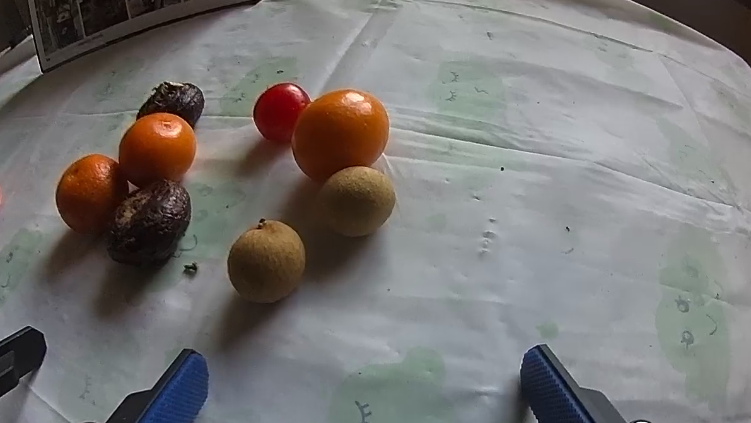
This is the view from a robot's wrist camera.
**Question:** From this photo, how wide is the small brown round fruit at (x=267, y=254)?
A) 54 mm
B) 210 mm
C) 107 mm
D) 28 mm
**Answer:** D

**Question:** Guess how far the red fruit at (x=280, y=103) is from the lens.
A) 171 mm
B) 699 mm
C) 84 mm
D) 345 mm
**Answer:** A

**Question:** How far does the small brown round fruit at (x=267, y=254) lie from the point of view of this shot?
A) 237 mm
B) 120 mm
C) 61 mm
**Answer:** B

